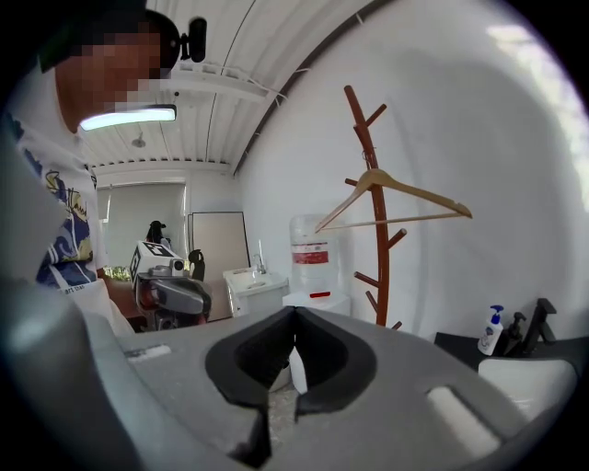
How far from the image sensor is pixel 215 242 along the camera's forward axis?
213.1 cm

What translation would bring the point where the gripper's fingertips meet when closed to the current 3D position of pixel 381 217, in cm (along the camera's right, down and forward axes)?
(23.7, -10.6, 23.7)

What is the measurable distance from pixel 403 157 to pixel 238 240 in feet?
7.91

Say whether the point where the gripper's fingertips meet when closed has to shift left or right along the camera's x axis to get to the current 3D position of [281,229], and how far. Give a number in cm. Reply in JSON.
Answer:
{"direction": "left", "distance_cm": 14.1}

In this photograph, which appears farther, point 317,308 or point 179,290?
point 317,308

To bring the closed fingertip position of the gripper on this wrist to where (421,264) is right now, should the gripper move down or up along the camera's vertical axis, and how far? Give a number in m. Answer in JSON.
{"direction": "down", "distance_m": 0.055}

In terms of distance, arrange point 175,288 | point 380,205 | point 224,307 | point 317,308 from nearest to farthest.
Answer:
point 175,288 → point 380,205 → point 317,308 → point 224,307

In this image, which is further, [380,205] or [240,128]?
[240,128]

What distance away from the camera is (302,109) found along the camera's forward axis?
3.055ft

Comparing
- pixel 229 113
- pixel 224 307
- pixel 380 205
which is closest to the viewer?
pixel 380 205

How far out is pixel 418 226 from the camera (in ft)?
1.44

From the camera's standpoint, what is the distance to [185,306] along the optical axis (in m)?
0.14

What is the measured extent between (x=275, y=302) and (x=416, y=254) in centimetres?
114.7

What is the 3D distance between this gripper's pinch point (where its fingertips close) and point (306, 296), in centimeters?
64.7

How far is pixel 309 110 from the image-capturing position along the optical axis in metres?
0.87

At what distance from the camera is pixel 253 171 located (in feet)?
6.31

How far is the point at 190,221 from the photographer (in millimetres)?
2178

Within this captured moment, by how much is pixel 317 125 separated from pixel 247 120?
54.81 inches

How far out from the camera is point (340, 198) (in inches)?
29.48

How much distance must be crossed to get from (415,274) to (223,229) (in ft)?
8.22

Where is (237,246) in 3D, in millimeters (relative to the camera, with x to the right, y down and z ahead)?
(-1016, 159, 2306)

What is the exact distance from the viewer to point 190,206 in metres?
2.24

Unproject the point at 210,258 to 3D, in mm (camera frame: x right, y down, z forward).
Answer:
(-1401, 343, 2043)

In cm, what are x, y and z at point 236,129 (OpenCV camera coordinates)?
(-90.6, -161.4, 168.7)

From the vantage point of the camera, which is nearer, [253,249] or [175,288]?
[175,288]

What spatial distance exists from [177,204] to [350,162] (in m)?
3.01

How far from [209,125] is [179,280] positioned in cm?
235.0
